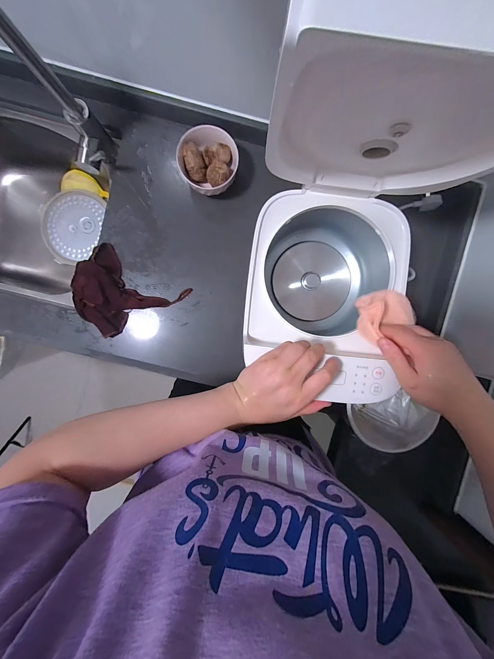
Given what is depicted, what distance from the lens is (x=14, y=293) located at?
20.80 inches

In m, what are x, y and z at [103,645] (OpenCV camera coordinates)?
(-0.075, 0.166, 0.134)

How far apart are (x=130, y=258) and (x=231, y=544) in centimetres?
51.8

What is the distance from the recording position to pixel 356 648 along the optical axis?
0.490ft

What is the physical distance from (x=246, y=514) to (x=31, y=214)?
949 millimetres

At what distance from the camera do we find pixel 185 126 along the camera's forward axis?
1.693 feet

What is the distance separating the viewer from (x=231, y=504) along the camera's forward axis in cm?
20.3

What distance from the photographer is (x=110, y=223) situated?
531 mm

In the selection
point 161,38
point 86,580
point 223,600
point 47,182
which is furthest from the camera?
point 47,182

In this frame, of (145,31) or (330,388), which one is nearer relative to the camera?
(330,388)

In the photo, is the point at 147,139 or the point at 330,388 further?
the point at 147,139

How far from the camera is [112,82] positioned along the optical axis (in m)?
0.482

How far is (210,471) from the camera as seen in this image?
0.755 feet

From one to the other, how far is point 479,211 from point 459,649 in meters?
0.633

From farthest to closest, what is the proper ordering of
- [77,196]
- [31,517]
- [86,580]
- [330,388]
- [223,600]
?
[77,196], [330,388], [31,517], [86,580], [223,600]

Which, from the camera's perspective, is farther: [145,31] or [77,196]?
[77,196]

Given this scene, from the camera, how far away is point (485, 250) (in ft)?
1.522

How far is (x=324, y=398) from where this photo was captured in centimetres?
35.3

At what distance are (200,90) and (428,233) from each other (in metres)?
0.709

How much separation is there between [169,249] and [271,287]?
0.773ft

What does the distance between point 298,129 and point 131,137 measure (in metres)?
0.445

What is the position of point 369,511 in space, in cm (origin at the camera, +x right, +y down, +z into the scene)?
(10.9, 16.2, 22.7)

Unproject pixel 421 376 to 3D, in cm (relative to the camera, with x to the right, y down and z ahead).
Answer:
(20.9, 5.7, 30.6)
